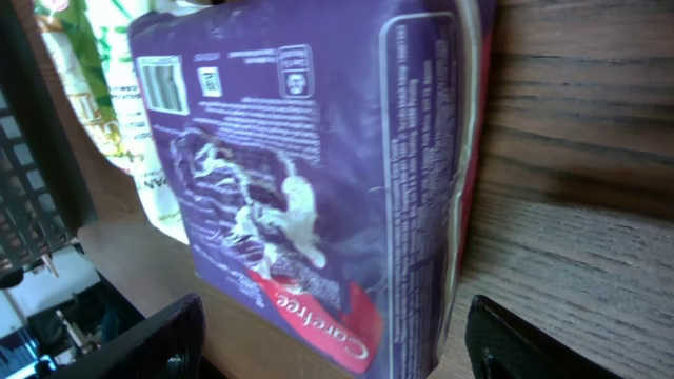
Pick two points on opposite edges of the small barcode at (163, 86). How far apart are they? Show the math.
Real size: about 1.8 cm
Opposite edges: (158, 57), (168, 112)
Size in the image = sqrt((168 - 158)^2 + (112 - 57)^2) = 56 px
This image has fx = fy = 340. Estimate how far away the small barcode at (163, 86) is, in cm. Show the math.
Distance from the camera = focal length * real size / size in the image = 340 * 1.8 / 56 = 10.9 cm
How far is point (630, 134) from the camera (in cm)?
8.9
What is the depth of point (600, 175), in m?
0.10
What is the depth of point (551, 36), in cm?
9.3
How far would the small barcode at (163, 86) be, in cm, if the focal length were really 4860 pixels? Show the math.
Distance from the camera = focal length * real size / size in the image = 4860 * 1.8 / 56 = 156.2 cm
